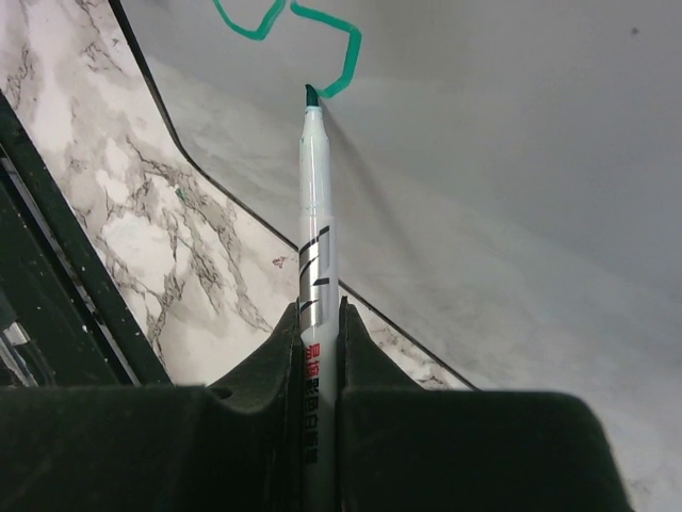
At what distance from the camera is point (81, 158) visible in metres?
0.273

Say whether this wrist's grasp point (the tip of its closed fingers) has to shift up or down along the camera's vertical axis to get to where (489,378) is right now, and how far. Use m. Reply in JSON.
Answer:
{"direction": "down", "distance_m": 0.052}

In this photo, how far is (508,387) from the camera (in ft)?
0.806

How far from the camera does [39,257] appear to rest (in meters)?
0.288

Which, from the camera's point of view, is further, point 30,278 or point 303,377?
point 30,278

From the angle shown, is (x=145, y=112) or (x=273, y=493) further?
(x=145, y=112)

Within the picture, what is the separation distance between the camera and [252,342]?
0.893 ft

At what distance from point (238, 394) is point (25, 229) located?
0.982 feet

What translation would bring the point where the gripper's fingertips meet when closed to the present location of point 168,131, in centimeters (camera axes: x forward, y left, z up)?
(11.4, 10.5, 10.0)

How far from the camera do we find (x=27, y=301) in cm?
29.2

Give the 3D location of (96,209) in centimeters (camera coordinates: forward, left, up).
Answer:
(27.6, 16.5, 3.2)

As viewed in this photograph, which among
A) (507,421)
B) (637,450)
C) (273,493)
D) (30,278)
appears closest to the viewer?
(507,421)

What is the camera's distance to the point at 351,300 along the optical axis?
0.847ft

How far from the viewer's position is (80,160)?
274 mm

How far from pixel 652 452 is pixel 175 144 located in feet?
1.138

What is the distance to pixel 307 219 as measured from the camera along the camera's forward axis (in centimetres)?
10.6

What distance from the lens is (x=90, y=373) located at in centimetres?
29.1

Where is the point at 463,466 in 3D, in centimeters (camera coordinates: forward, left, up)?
(3.0, -0.9, -1.5)

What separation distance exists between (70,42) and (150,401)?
31.9cm

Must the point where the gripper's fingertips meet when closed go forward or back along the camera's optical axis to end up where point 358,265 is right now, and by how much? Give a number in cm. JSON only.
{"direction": "forward", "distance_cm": 9.7}

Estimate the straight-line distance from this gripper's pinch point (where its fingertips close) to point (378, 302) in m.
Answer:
0.111

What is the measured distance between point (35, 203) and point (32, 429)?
1.057ft

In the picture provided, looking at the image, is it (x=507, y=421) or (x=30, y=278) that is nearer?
(x=507, y=421)

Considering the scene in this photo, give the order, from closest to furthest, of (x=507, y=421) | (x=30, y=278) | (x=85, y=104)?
(x=507, y=421) → (x=85, y=104) → (x=30, y=278)

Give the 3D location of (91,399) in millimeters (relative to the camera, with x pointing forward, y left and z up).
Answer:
(33, 20, -11)

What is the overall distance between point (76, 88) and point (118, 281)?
5.05 inches

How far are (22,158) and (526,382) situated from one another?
35.8 cm
